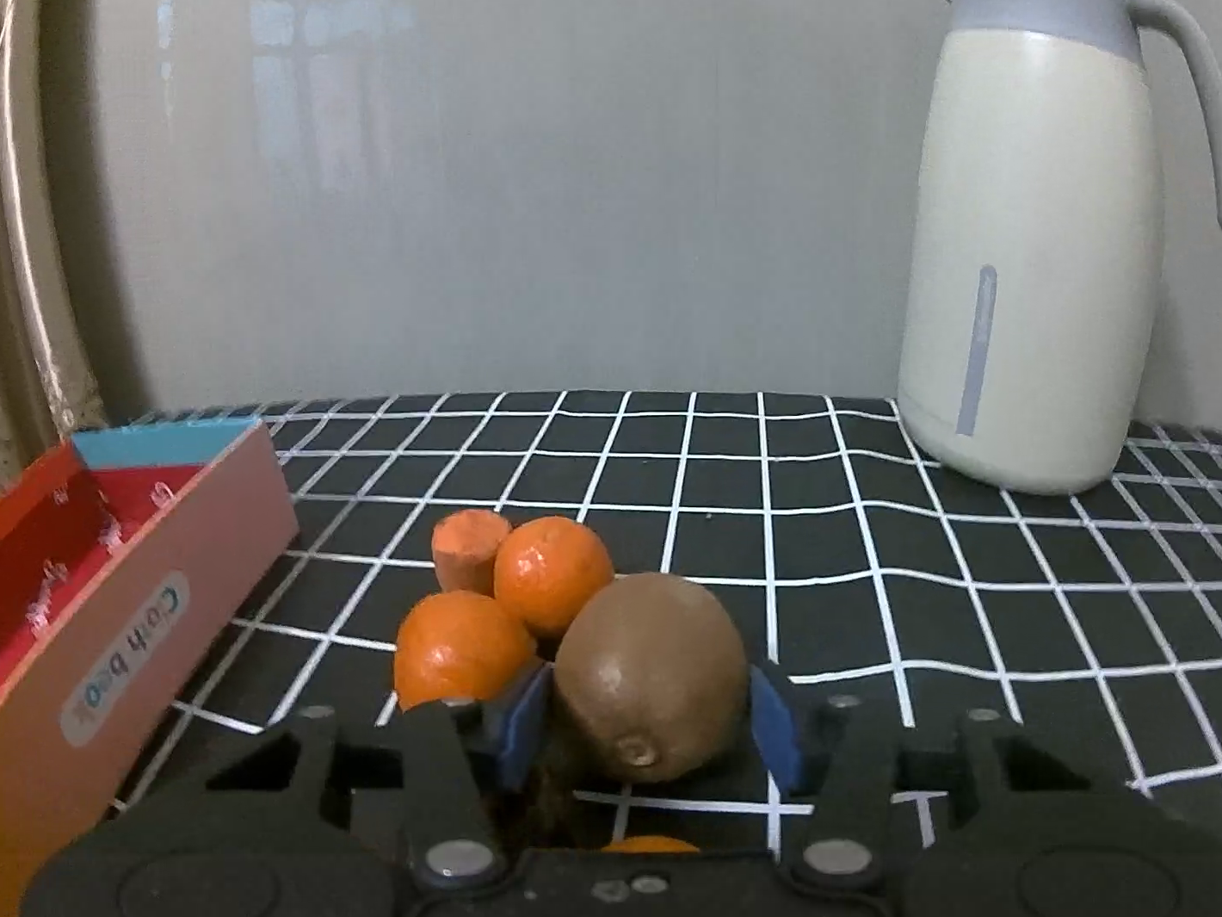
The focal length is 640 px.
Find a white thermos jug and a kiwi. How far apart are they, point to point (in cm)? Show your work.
White thermos jug: pixel (1040, 181), depth ≈ 19.9 cm
Kiwi: pixel (653, 654), depth ≈ 14.6 cm
Difference across the image ≈ 23.2 cm
Depth difference = 19.9 - 14.6 = 5.3 cm
Distance = √(difference across the image² + depth difference²) = √(23.2² + 5.3²) = 23.8 cm
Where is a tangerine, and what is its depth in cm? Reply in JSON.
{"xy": [461, 647], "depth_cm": 15.8}
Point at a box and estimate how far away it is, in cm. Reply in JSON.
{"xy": [127, 546], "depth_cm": 16.1}
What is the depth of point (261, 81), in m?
0.326
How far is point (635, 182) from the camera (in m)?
0.350
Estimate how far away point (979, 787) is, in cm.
6.6
